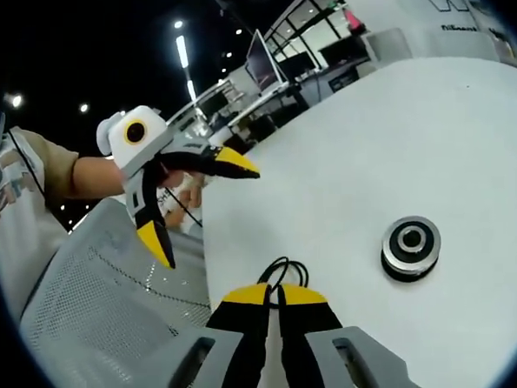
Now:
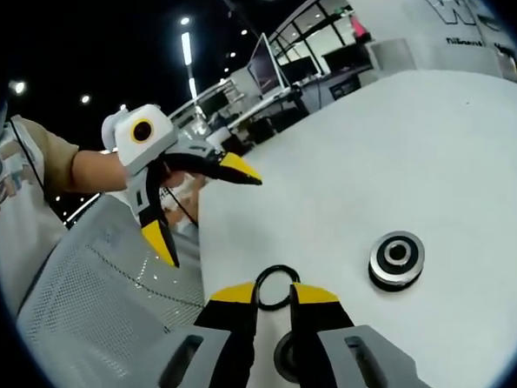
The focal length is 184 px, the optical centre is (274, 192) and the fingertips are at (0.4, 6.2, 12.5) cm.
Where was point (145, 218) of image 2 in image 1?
[141, 219]
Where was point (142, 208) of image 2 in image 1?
[138, 209]
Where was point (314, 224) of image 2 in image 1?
[319, 216]
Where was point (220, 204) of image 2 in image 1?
[221, 201]
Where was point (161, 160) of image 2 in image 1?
[157, 161]
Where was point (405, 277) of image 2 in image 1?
[420, 265]
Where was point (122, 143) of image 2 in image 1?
[117, 145]
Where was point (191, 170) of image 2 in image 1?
[188, 169]
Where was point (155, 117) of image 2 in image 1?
[148, 118]
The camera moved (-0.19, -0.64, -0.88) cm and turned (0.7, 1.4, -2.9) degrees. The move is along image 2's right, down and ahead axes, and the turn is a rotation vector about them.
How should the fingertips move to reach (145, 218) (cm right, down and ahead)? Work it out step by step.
Same point in image 1: (141, 219)
Lens distortion: too large to triangulate
Depth: about 14.0 cm
Right of the camera: about -11.9 cm
Down from the camera: about 2.4 cm
From the fingertips = (right, down, depth) - fingertips = (-11.9, 2.4, 14.0) - (0.4, 6.2, 12.5) = (-12.3, -3.8, 1.5) cm
Between the fingers? no
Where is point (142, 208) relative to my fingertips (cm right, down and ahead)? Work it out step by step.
Same point in image 1: (138, 209)
Lens distortion: too large to triangulate
Depth: about 14.8 cm
Right of the camera: about -12.9 cm
Down from the camera: about 1.5 cm
From the fingertips = (right, down, depth) - fingertips = (-12.9, 1.5, 14.8) - (0.4, 6.2, 12.5) = (-13.3, -4.7, 2.3) cm
Between the fingers? no
